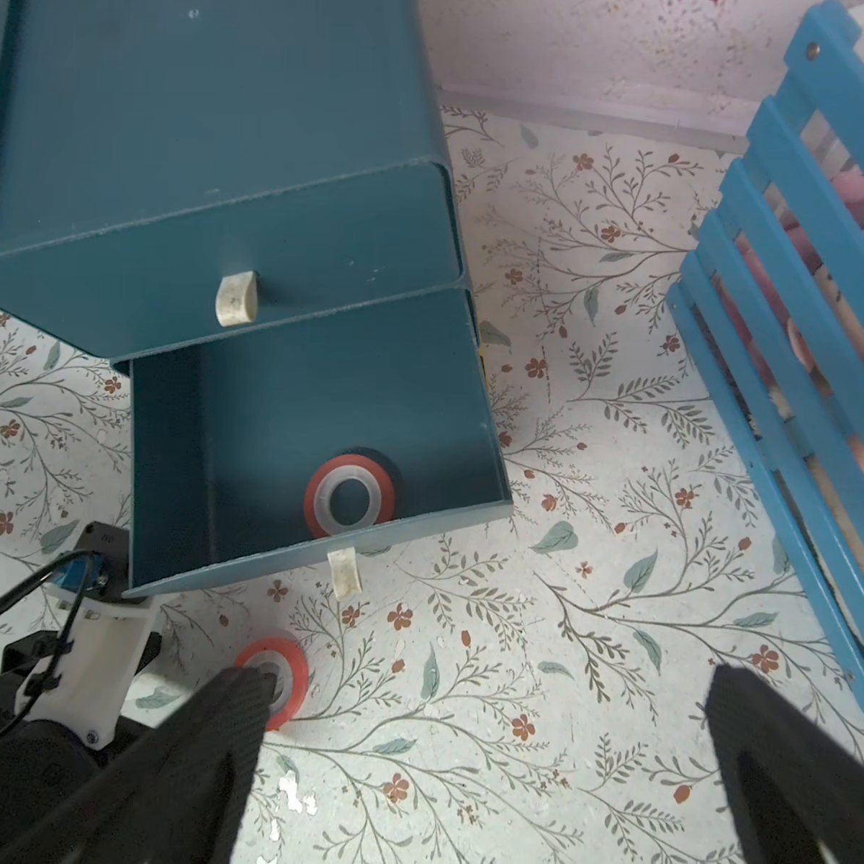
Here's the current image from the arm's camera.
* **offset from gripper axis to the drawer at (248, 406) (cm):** left 16, then down 5
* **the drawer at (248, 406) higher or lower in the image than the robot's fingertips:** higher
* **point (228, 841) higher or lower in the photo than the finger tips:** lower
